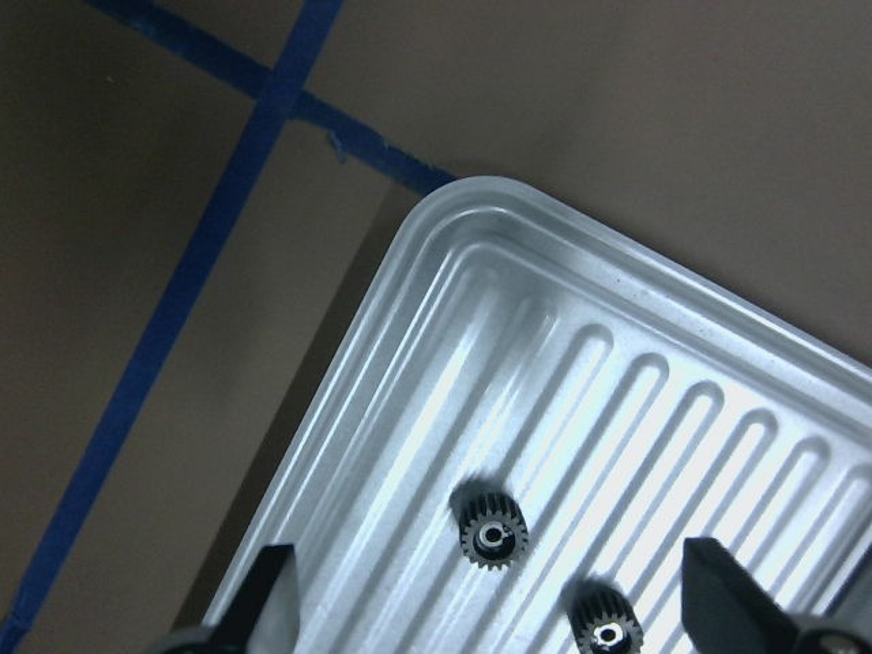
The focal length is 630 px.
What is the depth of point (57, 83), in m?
0.187
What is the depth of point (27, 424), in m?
0.205
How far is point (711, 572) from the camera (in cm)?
12.9
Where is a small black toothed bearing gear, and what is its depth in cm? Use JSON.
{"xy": [495, 537], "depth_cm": 20.4}
